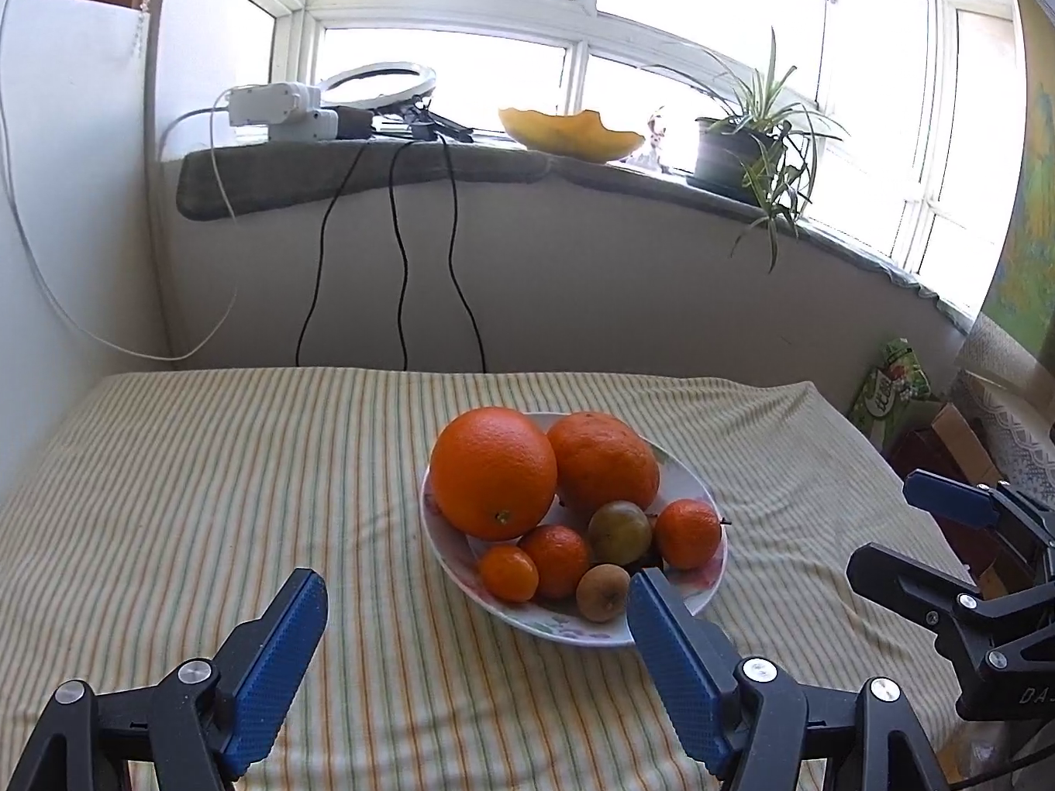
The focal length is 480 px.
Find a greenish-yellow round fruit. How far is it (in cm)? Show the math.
Location: (620, 531)
Opposite edges: (610, 502), (628, 565)
Apparent size = √((628 − 610)² + (565 − 502)²) = 66 px
True size ≈ 3.4 cm
Distance = focal length × true size ÷ apparent size = 480 × 3.4 ÷ 66 = 24.7 cm
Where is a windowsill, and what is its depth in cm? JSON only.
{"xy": [362, 177], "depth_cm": 43.6}
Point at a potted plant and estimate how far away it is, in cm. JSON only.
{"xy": [756, 139], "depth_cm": 41.5}
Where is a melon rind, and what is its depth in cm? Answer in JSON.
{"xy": [570, 132], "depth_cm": 44.4}
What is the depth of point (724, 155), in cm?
50.9
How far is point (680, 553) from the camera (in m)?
0.230
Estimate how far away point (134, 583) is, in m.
0.213
